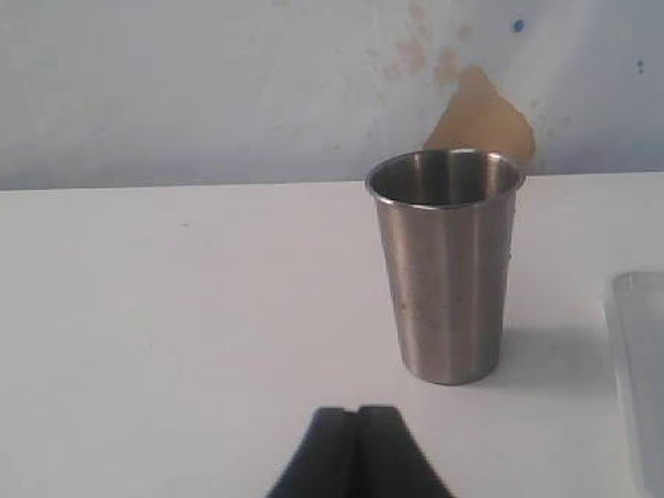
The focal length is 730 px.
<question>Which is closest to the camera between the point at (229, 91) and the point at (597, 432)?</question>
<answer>point at (597, 432)</answer>
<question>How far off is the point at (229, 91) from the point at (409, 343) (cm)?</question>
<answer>41.9</answer>
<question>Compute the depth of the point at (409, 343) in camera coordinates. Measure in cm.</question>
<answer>42.3</answer>
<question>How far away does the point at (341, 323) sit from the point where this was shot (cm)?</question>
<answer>50.2</answer>
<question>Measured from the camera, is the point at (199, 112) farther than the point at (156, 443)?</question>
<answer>Yes.</answer>
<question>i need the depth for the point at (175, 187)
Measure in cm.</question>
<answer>76.1</answer>
